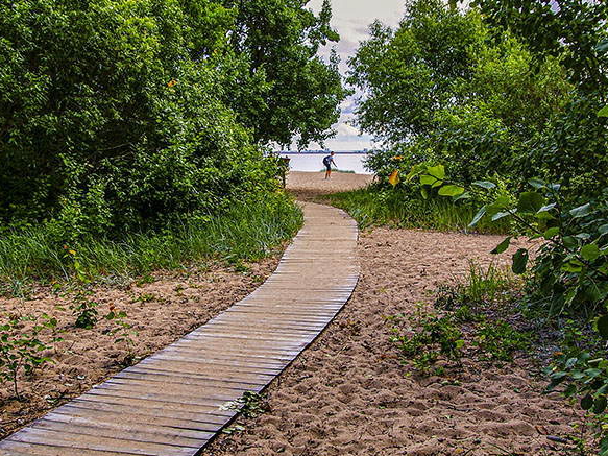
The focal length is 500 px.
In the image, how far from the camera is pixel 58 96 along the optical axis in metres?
7.47

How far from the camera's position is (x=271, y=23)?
17.8 m

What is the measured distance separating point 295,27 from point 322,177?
1289cm

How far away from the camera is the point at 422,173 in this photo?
1.29 m

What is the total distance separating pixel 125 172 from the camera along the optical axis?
792 centimetres

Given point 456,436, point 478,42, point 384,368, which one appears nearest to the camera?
point 456,436

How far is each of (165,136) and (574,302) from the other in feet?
25.1

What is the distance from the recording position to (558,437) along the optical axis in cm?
280

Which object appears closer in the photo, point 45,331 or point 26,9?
point 45,331

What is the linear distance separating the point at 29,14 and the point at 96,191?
8.47ft

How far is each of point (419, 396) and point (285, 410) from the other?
91cm

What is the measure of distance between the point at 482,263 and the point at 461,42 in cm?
1230

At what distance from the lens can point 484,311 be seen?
4881mm

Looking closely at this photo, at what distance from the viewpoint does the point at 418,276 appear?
625 cm

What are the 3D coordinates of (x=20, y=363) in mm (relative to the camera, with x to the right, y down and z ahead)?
(-2114, 1009, 3674)

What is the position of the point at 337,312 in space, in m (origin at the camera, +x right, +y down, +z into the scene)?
(0.33, 0.85, 5.07)

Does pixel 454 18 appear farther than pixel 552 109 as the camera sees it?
Yes

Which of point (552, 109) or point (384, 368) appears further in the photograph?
point (552, 109)

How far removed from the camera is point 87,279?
5786 millimetres

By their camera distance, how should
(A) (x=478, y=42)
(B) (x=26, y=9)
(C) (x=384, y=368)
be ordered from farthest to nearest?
(A) (x=478, y=42), (B) (x=26, y=9), (C) (x=384, y=368)

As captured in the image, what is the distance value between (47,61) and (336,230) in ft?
18.4

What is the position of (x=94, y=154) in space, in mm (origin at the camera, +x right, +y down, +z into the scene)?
(-3362, -1169, 7916)

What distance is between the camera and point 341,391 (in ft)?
11.4
